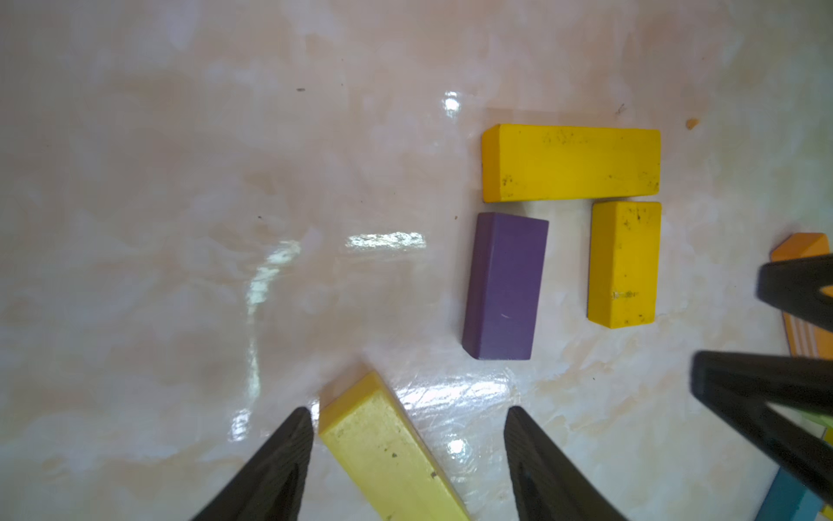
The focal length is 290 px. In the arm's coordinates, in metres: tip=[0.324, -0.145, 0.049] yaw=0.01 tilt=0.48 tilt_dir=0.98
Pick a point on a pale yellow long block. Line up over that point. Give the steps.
Pale yellow long block: at (392, 450)
Spot straight below the gripper: (389, 370)
Gap right in the image: about -0.002 m
Gap up in the image: about -0.025 m
Image right, in the arm's axes = (cos(yaw), sin(yaw)) = (cos(0.01), sin(0.01)) = (1.000, 0.010)
Image up, in the arm's axes = (-sin(yaw), cos(yaw)) = (-0.010, 1.000)
Move = gap right * image right + gap up * image up = -0.002 * (1.000, 0.010) + (-0.025) * (-0.010, 1.000) = (-0.002, -0.025) m
Target = tip + move = (0.324, -0.145) + (-0.002, -0.025) = (0.322, -0.170) m
Length of the move = sqrt((-0.002)^2 + (-0.025)^2) = 0.025 m
Lined up before moving (within 0.02 m)? 0.025 >= 0.02, so no
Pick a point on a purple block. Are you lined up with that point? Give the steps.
Purple block: at (505, 287)
Spot straight below the gripper: (389, 370)
Gap right in the image: about 0.048 m
Gap up in the image: about 0.036 m
Image right, in the arm's axes = (cos(yaw), sin(yaw)) = (cos(0.01), sin(0.01)) = (1.000, 0.010)
Image up, in the arm's axes = (-sin(yaw), cos(yaw)) = (-0.010, 1.000)
Move = gap right * image right + gap up * image up = 0.048 * (1.000, 0.010) + 0.036 * (-0.010, 1.000) = (0.048, 0.036) m
Target = tip + move = (0.324, -0.145) + (0.048, 0.036) = (0.372, -0.109) m
Length of the move = sqrt(0.048^2 + 0.036^2) = 0.060 m
Lined up (within 0.02 m)? 0.060 >= 0.02, so no
